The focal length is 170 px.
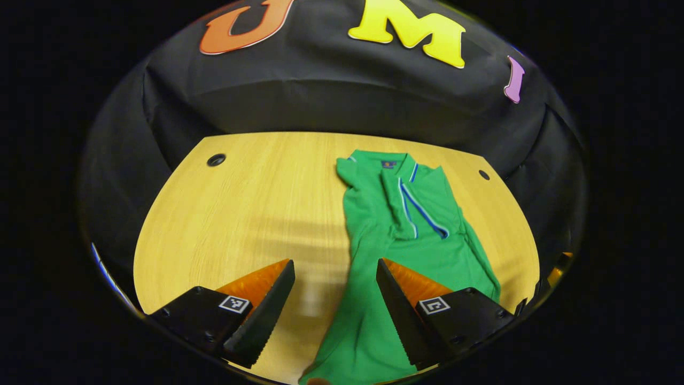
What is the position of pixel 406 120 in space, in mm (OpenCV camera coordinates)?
(191, -253, 427)

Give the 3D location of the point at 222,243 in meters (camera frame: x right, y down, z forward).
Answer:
(-0.195, 0.087, 0.222)

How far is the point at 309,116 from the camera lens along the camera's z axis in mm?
416

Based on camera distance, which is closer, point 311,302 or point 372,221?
point 311,302

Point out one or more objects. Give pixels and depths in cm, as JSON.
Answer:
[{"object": "green polo shirt", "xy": [406, 235], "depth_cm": 24.3}, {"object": "wooden table", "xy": [250, 213], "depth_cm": 27.0}]

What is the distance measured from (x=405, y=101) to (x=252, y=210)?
1.563 ft

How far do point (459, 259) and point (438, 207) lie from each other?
12.1 centimetres

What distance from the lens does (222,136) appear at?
431 mm

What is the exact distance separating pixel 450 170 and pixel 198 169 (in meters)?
0.681

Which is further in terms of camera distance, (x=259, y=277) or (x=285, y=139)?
(x=285, y=139)

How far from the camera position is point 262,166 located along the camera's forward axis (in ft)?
1.176

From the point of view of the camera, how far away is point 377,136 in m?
0.478

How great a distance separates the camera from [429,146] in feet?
1.566

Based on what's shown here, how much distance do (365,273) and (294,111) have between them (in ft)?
1.487

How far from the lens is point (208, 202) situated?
0.886ft

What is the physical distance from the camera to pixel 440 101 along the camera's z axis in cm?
36.2

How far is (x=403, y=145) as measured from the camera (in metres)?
0.463
